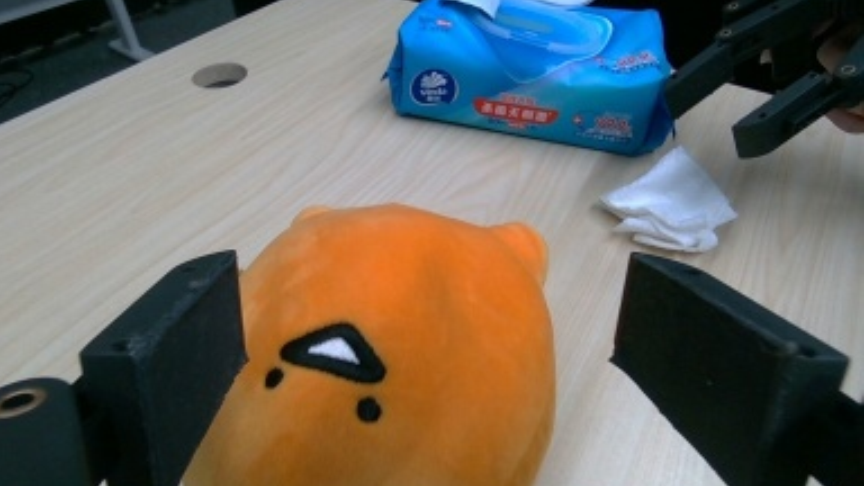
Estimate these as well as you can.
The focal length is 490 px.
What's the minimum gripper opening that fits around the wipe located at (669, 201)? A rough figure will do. ~6 cm
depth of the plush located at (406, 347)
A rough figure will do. ~13 cm
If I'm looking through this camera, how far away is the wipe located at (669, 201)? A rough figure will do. ~29 cm
